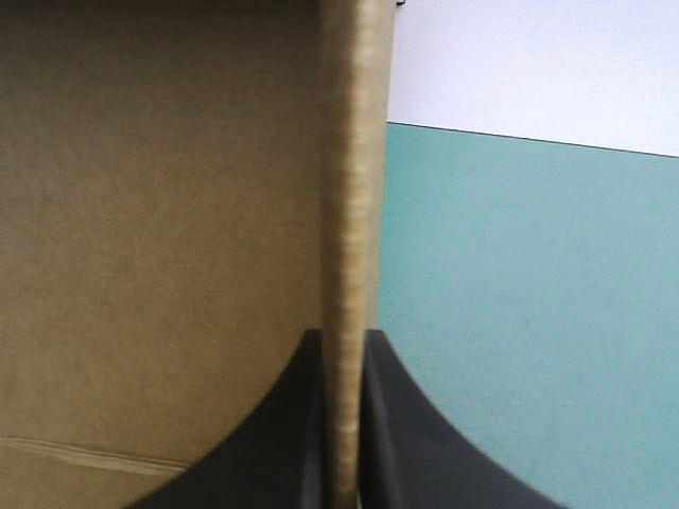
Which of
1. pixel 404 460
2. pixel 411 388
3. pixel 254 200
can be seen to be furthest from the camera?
pixel 254 200

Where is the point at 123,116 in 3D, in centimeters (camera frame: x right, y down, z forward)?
(-7.6, -4.0, 18.7)

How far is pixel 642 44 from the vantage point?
537mm

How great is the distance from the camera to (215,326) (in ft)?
0.64

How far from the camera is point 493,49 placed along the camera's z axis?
0.57m

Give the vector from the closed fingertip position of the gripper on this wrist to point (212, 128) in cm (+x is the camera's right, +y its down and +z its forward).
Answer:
(-4.5, -6.7, 5.9)

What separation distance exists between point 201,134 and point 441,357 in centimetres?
33.7

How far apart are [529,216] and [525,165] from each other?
0.07 metres

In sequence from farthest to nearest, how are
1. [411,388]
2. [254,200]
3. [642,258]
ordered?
[642,258]
[254,200]
[411,388]

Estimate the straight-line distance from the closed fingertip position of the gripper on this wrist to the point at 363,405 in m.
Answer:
0.03

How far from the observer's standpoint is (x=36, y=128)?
193mm

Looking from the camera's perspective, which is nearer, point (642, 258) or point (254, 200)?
point (254, 200)

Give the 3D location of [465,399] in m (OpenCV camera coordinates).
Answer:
(0.105, 0.140, 0.434)

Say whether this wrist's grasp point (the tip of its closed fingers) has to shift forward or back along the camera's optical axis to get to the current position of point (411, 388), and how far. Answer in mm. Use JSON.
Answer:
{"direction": "back", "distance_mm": 31}

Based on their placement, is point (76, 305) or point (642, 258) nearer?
point (76, 305)

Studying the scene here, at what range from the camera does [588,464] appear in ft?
1.31

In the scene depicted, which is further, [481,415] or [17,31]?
[481,415]

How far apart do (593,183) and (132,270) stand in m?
0.48

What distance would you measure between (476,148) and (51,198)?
463 millimetres

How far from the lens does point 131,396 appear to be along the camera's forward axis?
207 millimetres

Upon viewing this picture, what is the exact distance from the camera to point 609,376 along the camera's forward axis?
1.423 ft

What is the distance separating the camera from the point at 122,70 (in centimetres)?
18.4

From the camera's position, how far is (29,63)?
0.19 metres

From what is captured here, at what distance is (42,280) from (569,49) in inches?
21.22

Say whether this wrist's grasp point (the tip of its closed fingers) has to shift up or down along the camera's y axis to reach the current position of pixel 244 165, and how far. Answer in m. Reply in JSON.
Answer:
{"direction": "up", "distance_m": 0.054}

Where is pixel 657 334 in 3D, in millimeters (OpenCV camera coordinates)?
(271, 89, 449)

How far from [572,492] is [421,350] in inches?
5.92
